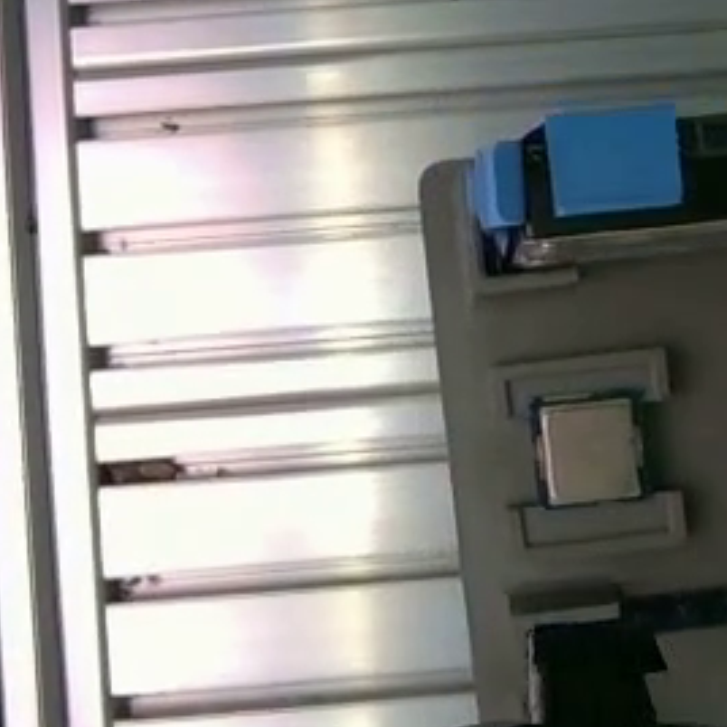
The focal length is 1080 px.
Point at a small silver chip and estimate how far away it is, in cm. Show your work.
Location: (587, 438)
Endpoints: (537, 455), (640, 447)
Span in pixels = √((640 - 537)² + (455 - 447)²) = 103 px
Real span ≈ 3.4 cm
Depth = focal length · real span / span in pixels = 1080 · 3.4 / 103 = 35.7 cm
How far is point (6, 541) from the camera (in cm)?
36.4
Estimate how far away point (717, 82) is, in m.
0.38
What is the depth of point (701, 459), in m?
0.36
